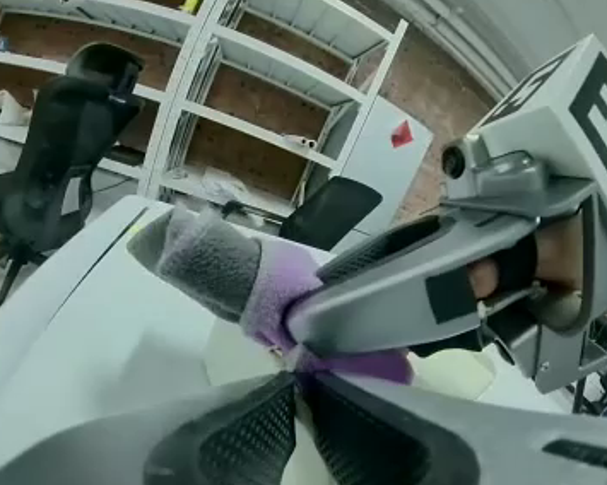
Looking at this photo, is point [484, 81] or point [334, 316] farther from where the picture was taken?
point [484, 81]
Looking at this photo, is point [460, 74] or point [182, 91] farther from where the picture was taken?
point [460, 74]
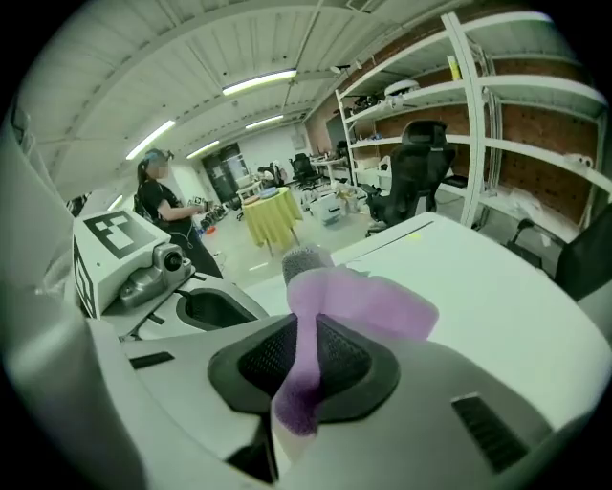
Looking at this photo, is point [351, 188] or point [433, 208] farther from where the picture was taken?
point [351, 188]
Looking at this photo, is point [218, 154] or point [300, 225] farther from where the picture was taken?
point [218, 154]
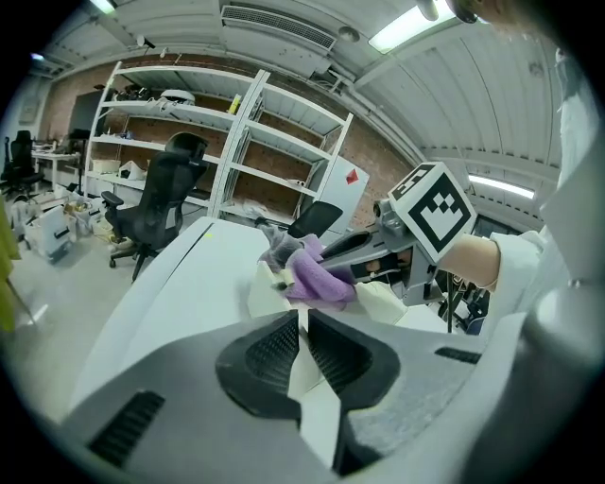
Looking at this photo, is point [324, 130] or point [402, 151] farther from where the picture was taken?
point [402, 151]
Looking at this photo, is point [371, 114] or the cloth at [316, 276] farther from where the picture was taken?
point [371, 114]
